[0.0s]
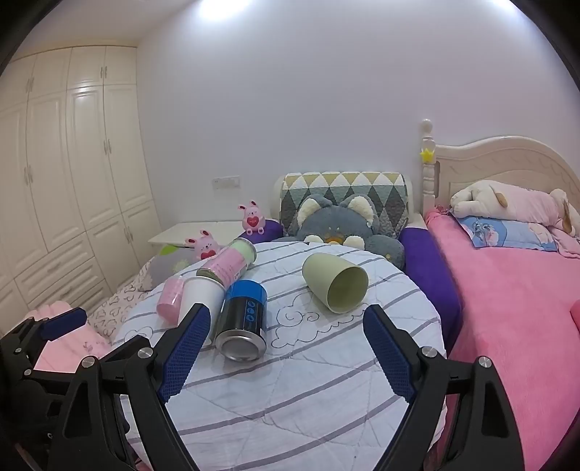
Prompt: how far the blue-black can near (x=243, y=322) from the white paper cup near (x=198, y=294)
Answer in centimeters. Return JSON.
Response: {"value_cm": 9.3}

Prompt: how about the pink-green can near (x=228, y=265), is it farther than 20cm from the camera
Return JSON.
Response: {"value": true}

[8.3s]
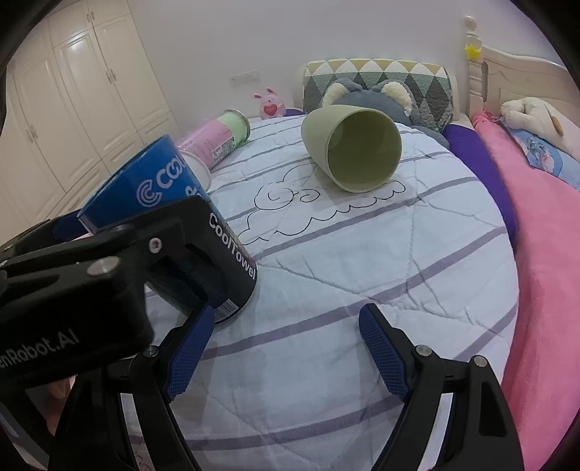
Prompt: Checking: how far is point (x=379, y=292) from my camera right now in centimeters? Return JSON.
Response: {"value_cm": 12.7}

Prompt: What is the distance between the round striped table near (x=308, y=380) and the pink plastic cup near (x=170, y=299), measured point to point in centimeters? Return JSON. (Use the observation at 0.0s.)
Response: {"value_cm": 25.1}

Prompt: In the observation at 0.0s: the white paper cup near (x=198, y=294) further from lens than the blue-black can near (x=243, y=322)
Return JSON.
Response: {"value": true}

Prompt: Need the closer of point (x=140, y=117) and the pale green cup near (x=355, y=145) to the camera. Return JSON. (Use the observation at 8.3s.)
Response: {"value": "pale green cup near (x=355, y=145)"}

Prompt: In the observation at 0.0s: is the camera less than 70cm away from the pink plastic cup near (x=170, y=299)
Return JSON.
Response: {"value": true}

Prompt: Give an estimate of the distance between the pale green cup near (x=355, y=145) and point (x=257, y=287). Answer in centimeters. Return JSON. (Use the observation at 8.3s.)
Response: {"value_cm": 17.2}

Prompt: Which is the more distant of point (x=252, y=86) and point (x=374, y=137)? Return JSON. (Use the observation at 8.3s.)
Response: {"value": "point (x=252, y=86)"}

